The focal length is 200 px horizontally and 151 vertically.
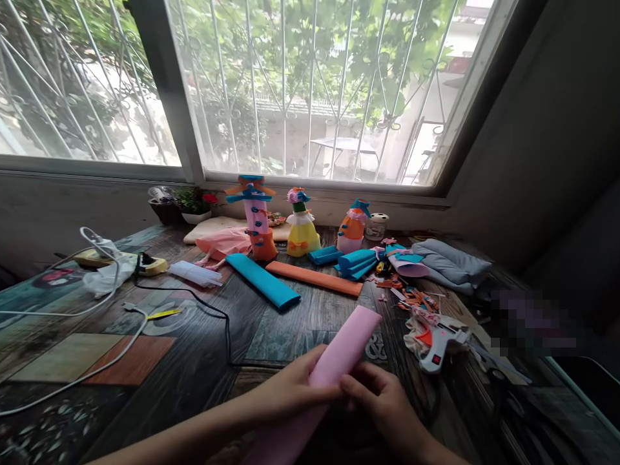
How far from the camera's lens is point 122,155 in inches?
93.78

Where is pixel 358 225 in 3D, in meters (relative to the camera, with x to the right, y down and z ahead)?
(0.142, -0.025, 0.568)

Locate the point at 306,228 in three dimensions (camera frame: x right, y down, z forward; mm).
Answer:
(-7, -15, 574)

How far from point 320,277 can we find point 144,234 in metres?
0.626

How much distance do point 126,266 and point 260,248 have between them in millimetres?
292

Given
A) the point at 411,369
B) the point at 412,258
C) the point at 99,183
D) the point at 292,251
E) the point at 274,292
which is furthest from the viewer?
the point at 99,183

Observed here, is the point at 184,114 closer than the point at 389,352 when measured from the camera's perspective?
No

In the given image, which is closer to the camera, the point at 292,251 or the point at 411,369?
the point at 411,369

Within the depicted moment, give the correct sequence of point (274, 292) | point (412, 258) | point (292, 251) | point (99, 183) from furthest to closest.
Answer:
point (99, 183) > point (292, 251) > point (412, 258) > point (274, 292)

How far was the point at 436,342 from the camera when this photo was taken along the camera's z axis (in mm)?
315

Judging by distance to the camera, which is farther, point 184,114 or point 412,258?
point 184,114

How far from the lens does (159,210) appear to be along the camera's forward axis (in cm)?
78.6

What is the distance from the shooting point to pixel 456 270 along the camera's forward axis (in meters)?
0.484

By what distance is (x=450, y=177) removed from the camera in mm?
676

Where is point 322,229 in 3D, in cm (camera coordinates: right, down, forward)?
(5.6, -1.7, 81.6)

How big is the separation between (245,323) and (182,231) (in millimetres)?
549

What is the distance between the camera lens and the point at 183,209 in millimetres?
772

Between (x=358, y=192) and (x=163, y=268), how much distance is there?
0.701m

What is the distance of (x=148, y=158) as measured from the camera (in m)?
2.732

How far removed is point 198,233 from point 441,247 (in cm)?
75.9

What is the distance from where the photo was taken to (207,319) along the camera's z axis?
0.408 metres

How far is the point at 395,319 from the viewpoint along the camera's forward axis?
1.289ft

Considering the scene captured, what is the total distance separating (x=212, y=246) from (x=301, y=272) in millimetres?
268
